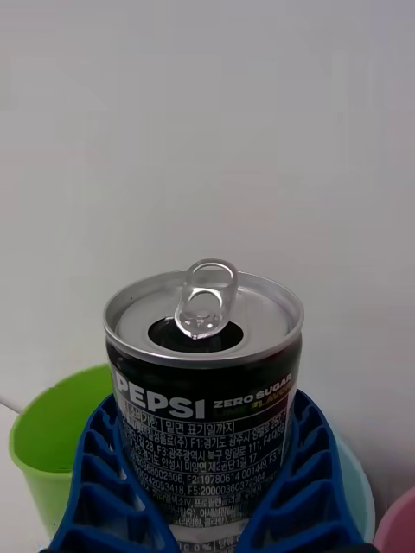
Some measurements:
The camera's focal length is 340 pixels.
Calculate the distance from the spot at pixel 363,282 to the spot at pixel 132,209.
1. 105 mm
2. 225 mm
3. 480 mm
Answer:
2. 225 mm
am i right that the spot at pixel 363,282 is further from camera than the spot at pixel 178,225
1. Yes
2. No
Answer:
2. No
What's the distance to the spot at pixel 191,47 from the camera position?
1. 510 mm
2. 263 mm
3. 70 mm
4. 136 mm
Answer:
2. 263 mm
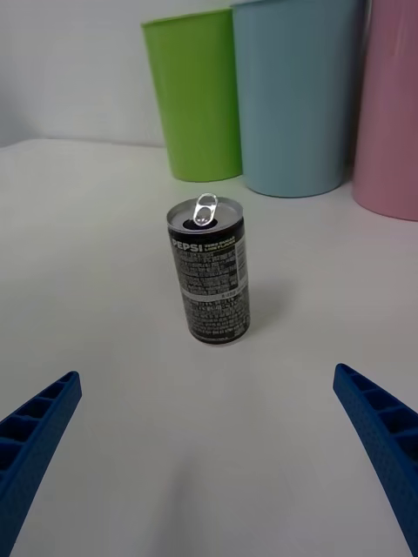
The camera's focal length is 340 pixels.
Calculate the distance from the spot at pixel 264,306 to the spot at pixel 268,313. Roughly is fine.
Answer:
9 mm
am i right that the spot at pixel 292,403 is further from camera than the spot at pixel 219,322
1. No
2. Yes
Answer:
1. No
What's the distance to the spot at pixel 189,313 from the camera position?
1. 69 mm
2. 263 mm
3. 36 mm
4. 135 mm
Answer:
2. 263 mm
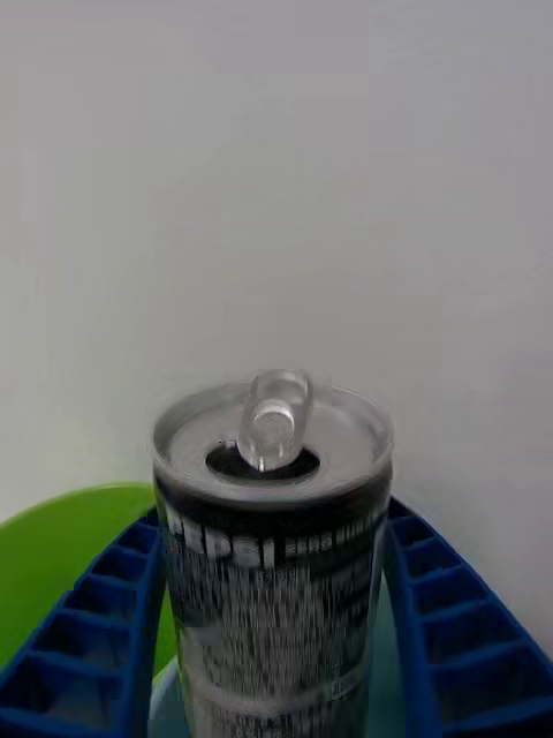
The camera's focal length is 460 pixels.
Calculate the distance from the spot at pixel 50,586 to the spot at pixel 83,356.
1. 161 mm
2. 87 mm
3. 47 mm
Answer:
1. 161 mm
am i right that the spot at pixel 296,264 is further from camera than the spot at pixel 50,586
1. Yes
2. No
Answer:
2. No
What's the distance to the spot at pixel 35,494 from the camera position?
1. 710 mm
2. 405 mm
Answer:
2. 405 mm
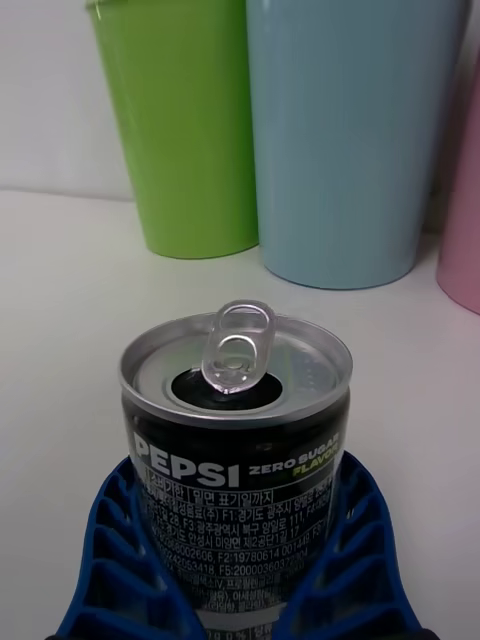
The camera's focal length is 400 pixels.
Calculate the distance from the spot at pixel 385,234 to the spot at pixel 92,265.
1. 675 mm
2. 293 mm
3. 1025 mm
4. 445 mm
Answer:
2. 293 mm
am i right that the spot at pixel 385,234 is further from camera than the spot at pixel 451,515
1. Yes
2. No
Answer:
1. Yes
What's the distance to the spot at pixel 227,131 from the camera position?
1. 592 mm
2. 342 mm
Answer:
2. 342 mm
